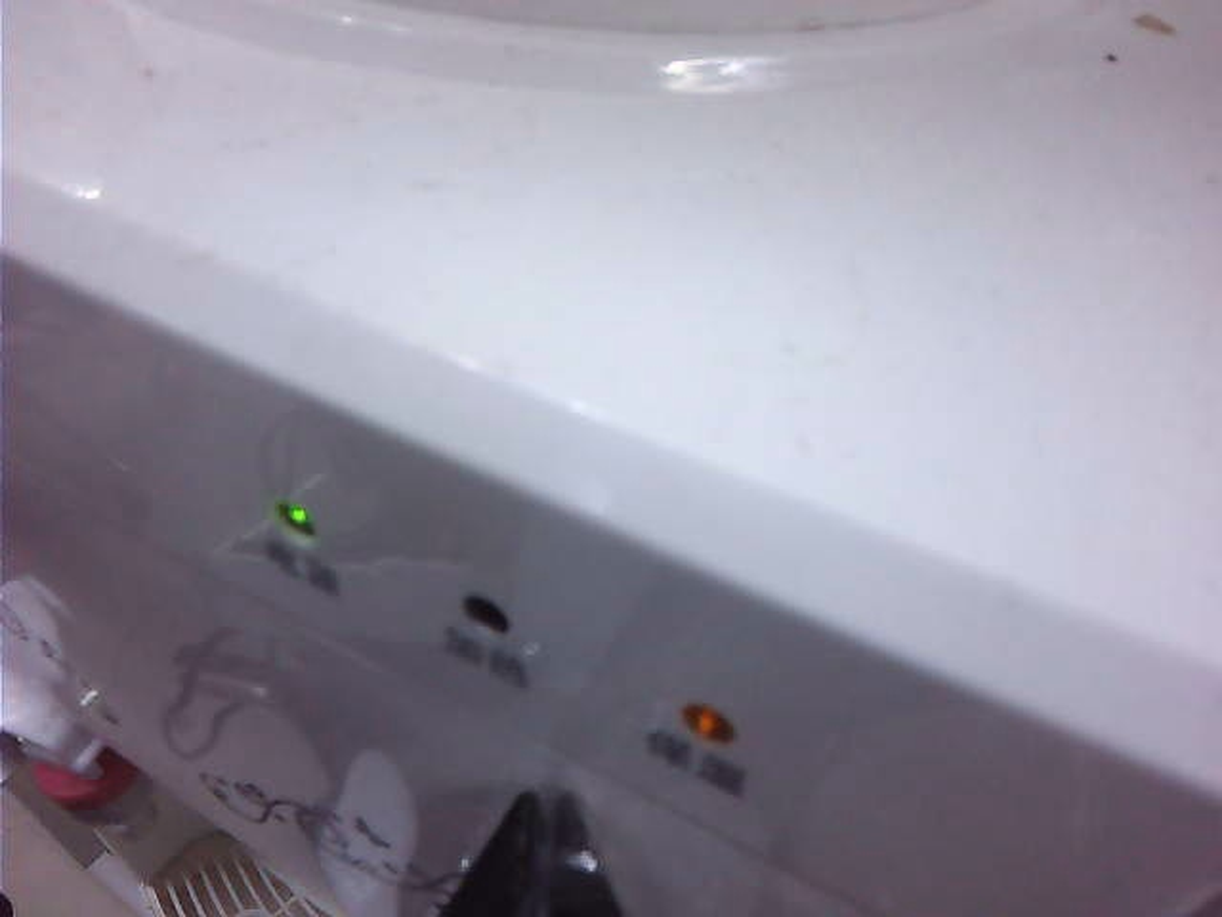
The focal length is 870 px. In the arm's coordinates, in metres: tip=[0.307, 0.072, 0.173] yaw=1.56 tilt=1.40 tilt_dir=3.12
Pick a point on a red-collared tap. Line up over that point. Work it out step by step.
Red-collared tap: pixel (77, 784)
Spot straight below the gripper: (540, 793)
Offset right in the image ~ -0.134 m
Offset up in the image ~ 0.068 m
Image right, in the arm's axes = (cos(yaw), sin(yaw)) = (cos(1.56), sin(1.56)) = (0.011, 1.000)
Image up, in the arm's axes = (-sin(yaw), cos(yaw)) = (-1.000, 0.011)
Move = offset right * image right + offset up * image up = -0.134 * (0.011, 1.000) + 0.068 * (-1.000, 0.011) = (-0.069, -0.133) m
New position = tip + move = (0.307, 0.072) + (-0.069, -0.133) = (0.238, -0.061) m
Distance to move = sqrt((-0.069)**2 + (-0.133)**2) = 0.150 m
Lined up before moving (within 0.02 m)? 0.150 >= 0.02, so no
